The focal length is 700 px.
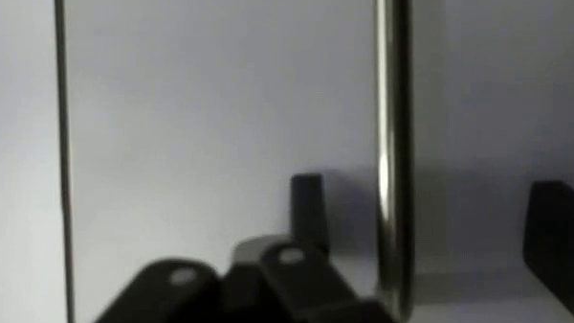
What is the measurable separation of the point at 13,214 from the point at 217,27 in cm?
7.6

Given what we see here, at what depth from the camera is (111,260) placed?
0.565ft

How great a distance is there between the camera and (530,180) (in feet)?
0.528

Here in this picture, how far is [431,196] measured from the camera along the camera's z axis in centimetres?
16.2

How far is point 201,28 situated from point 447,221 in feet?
0.242

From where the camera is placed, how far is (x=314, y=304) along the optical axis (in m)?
0.109

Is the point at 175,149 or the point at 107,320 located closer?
the point at 107,320

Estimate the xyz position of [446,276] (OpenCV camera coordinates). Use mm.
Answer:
(37, 26, 162)

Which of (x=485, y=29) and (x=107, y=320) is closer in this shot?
(x=107, y=320)

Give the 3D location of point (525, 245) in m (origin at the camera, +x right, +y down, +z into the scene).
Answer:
(0.057, 0.020, 0.167)

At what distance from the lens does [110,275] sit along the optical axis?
0.173m

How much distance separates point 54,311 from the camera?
0.621ft

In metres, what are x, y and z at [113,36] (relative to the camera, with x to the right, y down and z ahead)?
(-0.042, -0.030, 0.171)

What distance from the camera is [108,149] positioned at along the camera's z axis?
172mm

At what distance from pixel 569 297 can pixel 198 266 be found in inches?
3.01

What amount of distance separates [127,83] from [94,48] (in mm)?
12

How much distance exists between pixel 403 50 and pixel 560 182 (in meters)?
0.046

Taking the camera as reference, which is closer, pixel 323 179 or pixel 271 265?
pixel 271 265

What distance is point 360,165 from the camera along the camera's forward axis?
6.48 inches

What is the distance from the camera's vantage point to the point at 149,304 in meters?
0.111
